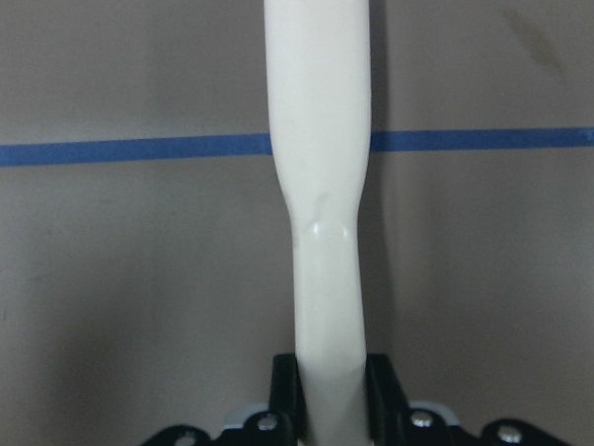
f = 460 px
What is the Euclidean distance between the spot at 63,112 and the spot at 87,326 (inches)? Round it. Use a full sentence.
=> The Euclidean distance from the spot at 63,112 to the spot at 87,326 measures 4 inches.
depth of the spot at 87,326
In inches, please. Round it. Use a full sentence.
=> From the lens, the spot at 87,326 is about 9 inches away.
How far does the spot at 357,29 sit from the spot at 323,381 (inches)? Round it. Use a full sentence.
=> The direct distance between the spot at 323,381 and the spot at 357,29 works out to 5 inches.
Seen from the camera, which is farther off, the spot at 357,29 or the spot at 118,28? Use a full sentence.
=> Given the spot at 357,29 and the spot at 118,28, the farther one from the lens is the spot at 118,28.
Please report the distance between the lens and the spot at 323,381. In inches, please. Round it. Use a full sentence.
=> The distance between the lens and the spot at 323,381 is 6 inches.
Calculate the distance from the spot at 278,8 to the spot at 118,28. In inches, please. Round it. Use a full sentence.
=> A string stretched from the spot at 278,8 to the spot at 118,28 would measure 4 inches.
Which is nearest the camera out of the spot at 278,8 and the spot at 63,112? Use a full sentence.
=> Comparing how far the spot at 278,8 and the spot at 63,112 are from the camera, the nearer is the spot at 278,8.
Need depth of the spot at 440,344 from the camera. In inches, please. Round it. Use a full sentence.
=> As far as I can tell, the spot at 440,344 is 9 inches from the camera.
